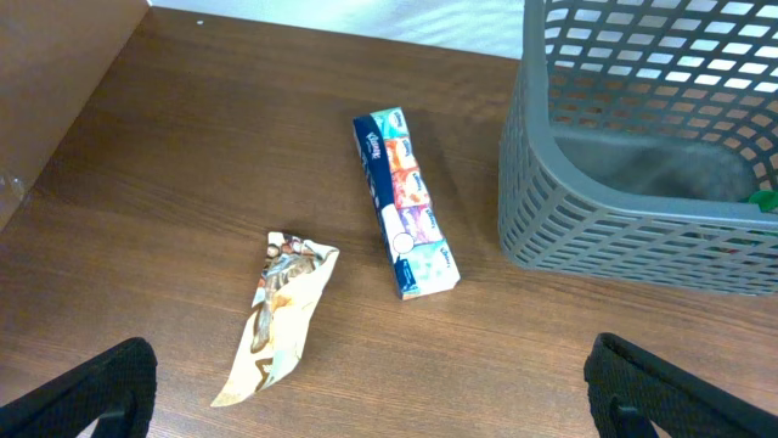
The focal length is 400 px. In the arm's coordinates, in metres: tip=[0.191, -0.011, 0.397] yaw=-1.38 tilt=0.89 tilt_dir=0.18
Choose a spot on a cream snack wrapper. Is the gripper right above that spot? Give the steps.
Cream snack wrapper: at (300, 260)
Going straight down, the gripper lands at: (382, 394)
Error right in the image ≈ -0.102 m
Error up in the image ≈ 0.147 m
Image right, in the arm's axes = (cos(yaw), sin(yaw)) = (cos(-1.38), sin(-1.38)) = (0.190, -0.982)
Image up, in the arm's axes = (-sin(yaw), cos(yaw)) = (0.982, 0.190)
Move = error right × image right + error up × image up = -0.102 × (0.190, -0.982) + 0.147 × (0.982, 0.190) = (0.125, 0.128) m
Goal = tip + move = (0.191, -0.011) + (0.125, 0.128) = (0.316, 0.117) m
Length of the move = √(0.125² + 0.128²) = 0.179 m
Lined up (within 0.02 m)? 0.179 ≥ 0.02, so no
